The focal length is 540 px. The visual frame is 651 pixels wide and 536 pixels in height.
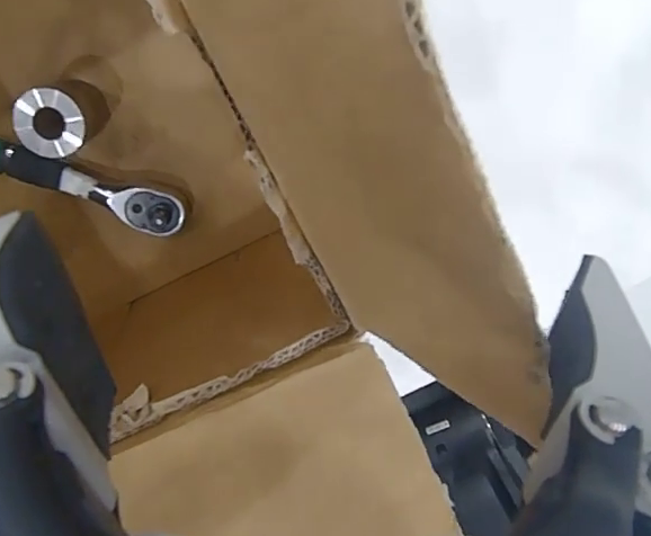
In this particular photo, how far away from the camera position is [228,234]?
37.2cm

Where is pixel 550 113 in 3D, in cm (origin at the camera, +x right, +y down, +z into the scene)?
(15.5, -10.7, 37.1)

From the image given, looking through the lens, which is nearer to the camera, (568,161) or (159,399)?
(159,399)

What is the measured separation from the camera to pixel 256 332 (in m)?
0.27

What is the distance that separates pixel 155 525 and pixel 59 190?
20.9cm

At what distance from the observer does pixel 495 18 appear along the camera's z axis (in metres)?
0.34

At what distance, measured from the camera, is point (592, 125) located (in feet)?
1.24

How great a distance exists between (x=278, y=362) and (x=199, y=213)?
161 millimetres

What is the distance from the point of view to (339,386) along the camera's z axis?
23.6cm

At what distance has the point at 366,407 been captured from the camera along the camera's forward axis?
0.792 ft

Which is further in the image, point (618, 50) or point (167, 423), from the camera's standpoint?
point (618, 50)

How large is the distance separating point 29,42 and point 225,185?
151 mm

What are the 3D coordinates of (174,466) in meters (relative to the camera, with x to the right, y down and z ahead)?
(-0.068, 0.090, 0.244)

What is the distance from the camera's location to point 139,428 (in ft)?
0.80

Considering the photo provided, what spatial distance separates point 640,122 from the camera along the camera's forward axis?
381mm

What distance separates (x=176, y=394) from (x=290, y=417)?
54 mm

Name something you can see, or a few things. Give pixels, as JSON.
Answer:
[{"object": "green-handled ratchet wrench", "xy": [15, 161]}]
